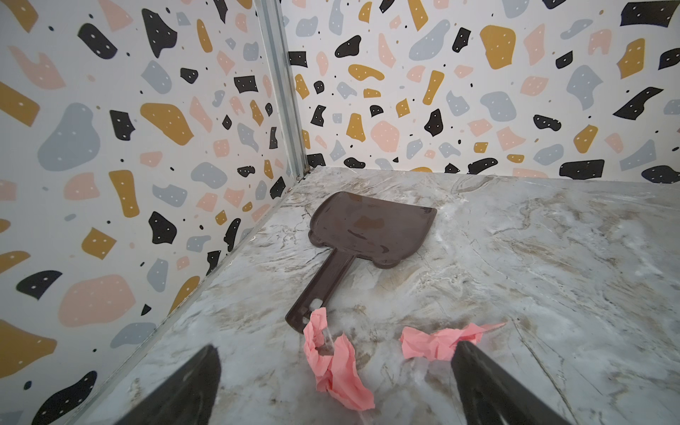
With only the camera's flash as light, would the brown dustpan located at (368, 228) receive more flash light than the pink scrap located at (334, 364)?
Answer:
no
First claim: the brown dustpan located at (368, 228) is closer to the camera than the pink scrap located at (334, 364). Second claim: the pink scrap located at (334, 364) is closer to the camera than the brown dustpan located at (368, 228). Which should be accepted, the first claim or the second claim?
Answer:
the second claim
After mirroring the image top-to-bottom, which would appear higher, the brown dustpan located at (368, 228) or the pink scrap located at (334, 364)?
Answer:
the pink scrap
